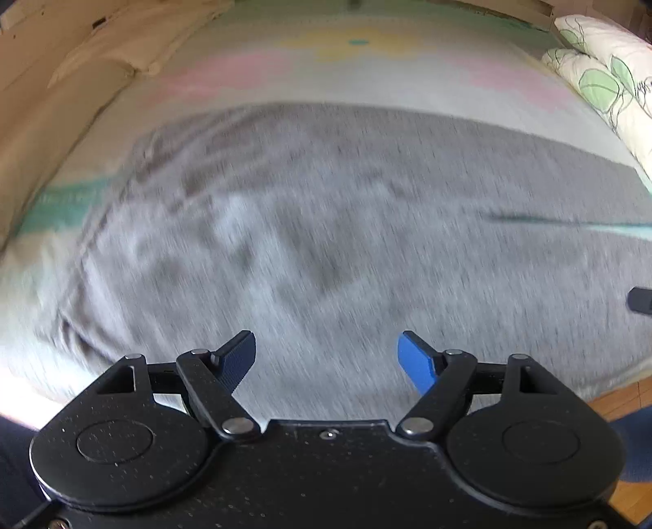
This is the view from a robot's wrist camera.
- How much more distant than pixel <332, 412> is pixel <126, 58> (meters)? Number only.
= 0.294
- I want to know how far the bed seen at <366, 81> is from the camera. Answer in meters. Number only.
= 0.414
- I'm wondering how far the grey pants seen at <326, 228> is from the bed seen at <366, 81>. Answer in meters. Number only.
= 0.334
